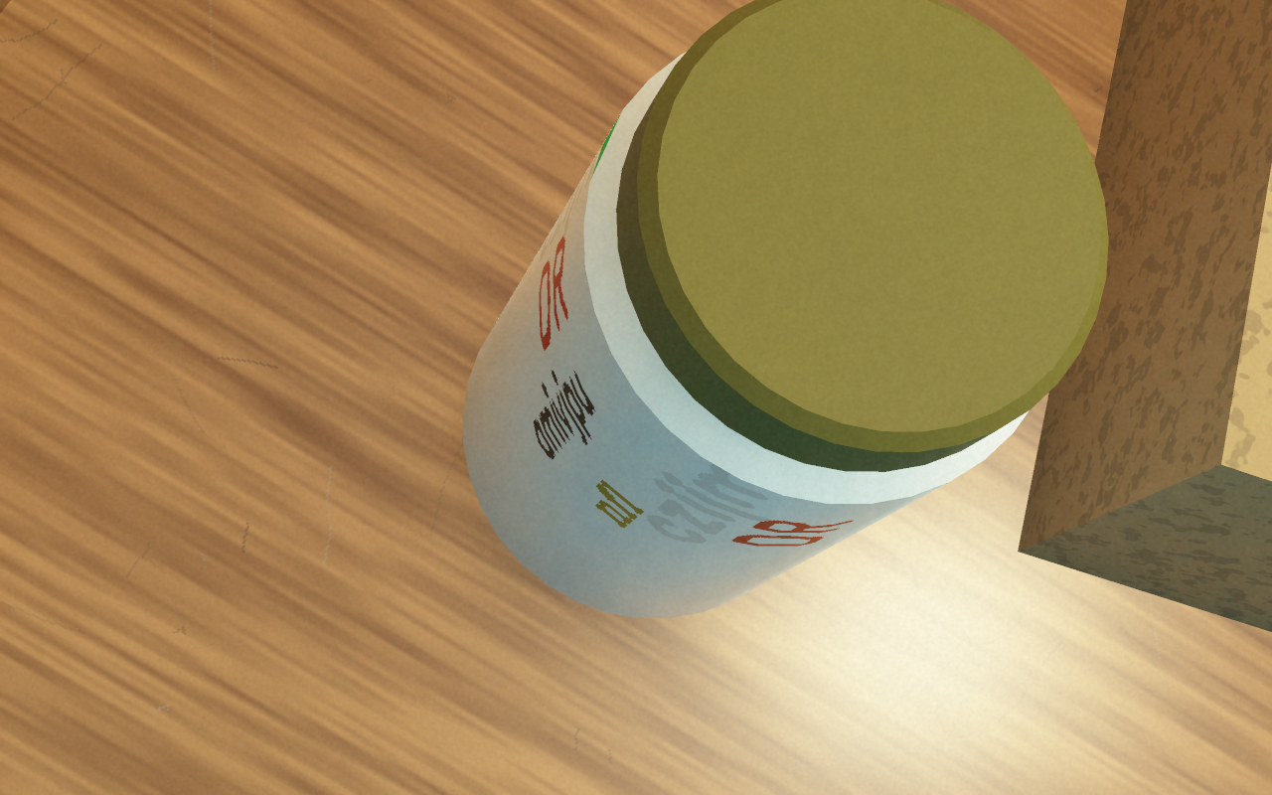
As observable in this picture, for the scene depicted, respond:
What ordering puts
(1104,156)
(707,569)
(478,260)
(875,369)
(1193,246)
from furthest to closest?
(1104,156) > (478,260) > (1193,246) > (707,569) > (875,369)

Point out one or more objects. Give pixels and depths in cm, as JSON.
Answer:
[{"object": "jar", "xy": [785, 302], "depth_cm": 23.9}]

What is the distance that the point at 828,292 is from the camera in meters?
0.24

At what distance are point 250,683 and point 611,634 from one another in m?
0.06

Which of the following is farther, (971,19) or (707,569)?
(707,569)

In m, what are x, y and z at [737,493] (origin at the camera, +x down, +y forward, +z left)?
(0.012, 0.260, -0.013)

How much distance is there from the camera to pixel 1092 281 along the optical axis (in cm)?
25.0

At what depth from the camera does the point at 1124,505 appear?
33.6cm

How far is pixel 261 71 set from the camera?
365 mm

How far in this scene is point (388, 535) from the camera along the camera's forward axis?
1.147 ft

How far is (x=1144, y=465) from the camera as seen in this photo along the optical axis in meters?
0.33

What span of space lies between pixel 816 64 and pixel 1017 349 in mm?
43

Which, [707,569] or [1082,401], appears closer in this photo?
[707,569]

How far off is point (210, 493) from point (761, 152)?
0.14m

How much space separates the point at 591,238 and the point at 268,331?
11.4cm

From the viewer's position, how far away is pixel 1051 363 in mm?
246

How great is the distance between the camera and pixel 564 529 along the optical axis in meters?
0.32

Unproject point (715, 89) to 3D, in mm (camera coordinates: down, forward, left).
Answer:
(-37, 244, -10)
